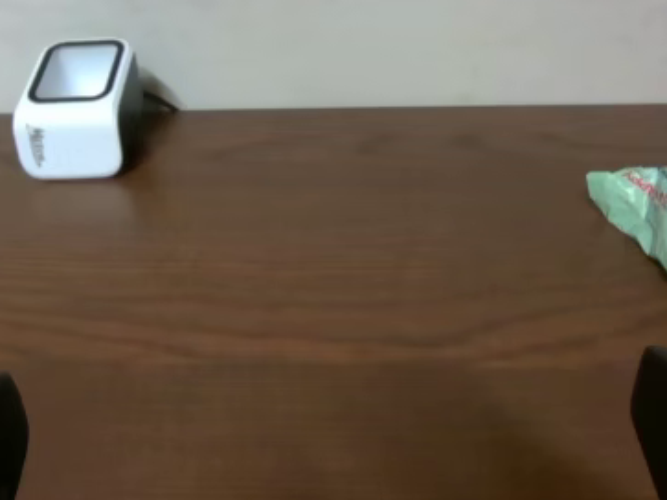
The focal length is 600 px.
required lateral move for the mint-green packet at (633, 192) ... right
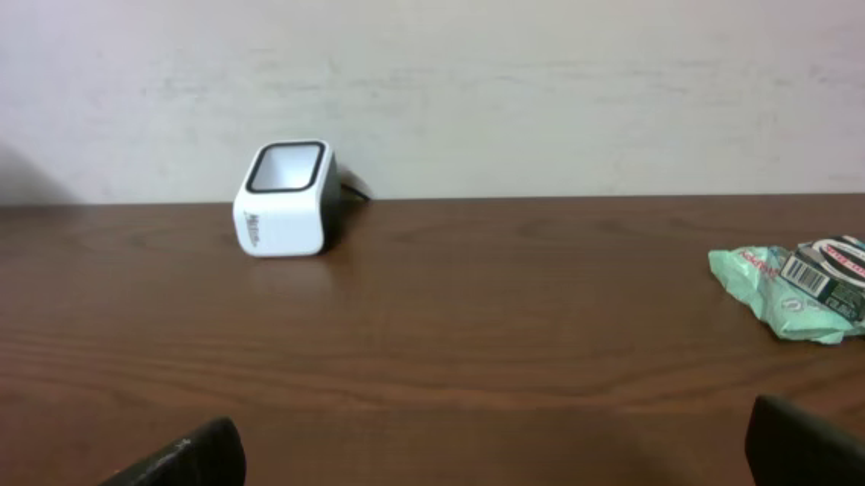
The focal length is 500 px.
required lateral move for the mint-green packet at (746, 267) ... right
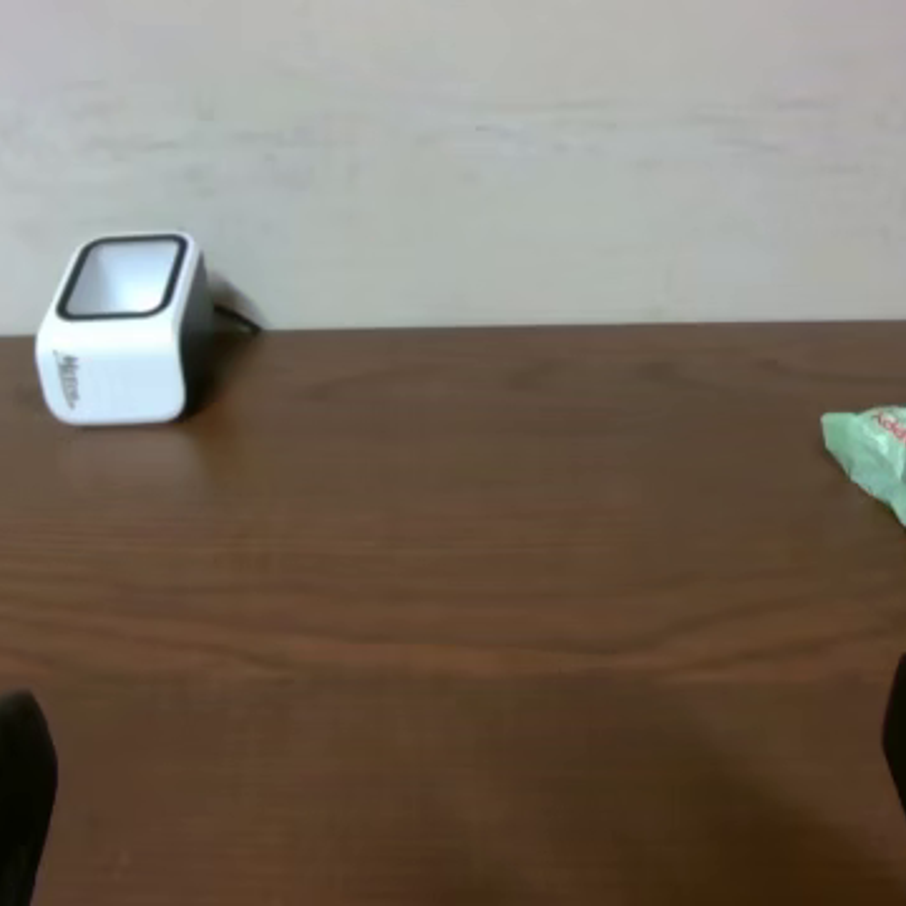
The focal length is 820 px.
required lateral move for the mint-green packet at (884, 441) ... right
